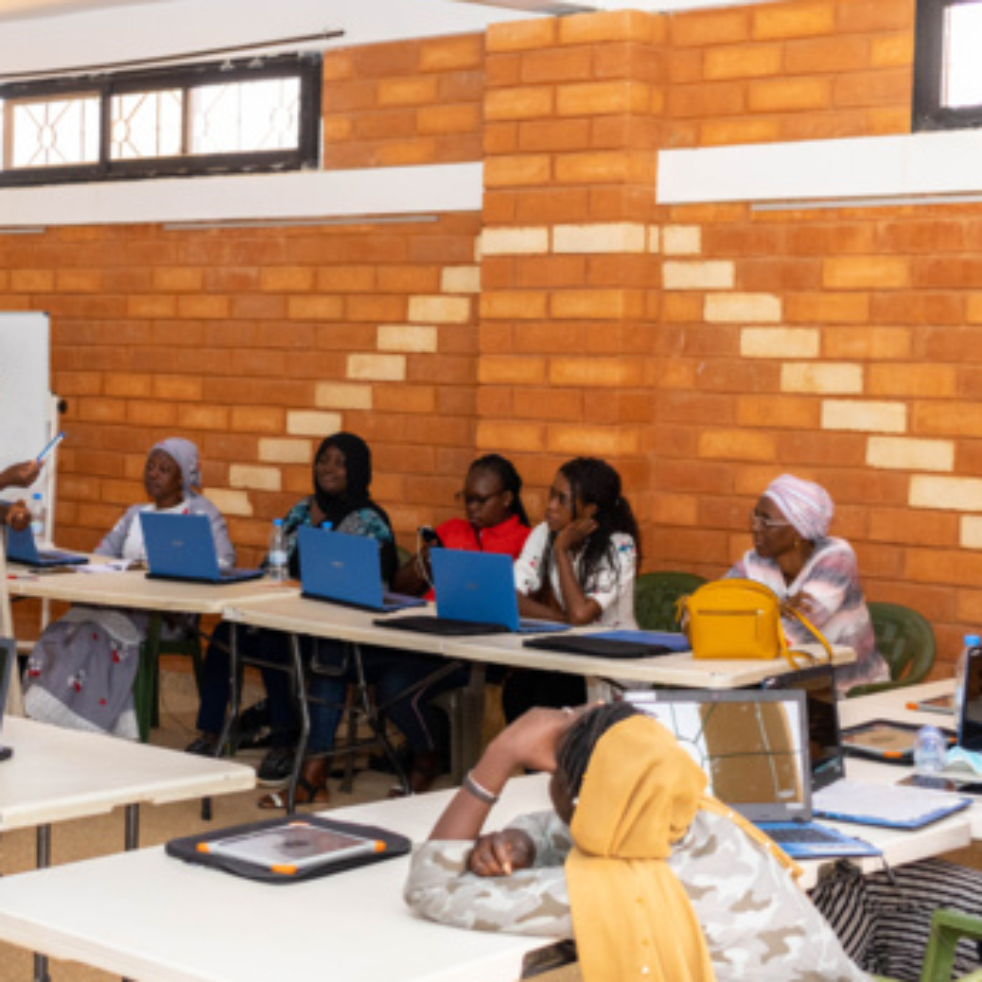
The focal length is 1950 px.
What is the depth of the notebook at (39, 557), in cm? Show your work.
Endpoints: (4, 553), (87, 556)
Real size ≈ 29.9 cm
Size in the image = √((87 − 4)² + (556 − 553)²) = 83 px
Depth = focal length × real size / size in the image = 1950 × 29.9 / 83 = 702.5 cm
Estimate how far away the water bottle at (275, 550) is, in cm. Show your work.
Endpoints: (278, 518), (276, 582)
Real size ≈ 22.7 cm
Size in the image = √((278 − 276)² + (582 − 518)²) = 64 px
Depth = focal length × real size / size in the image = 1950 × 22.7 / 64 = 691.6 cm
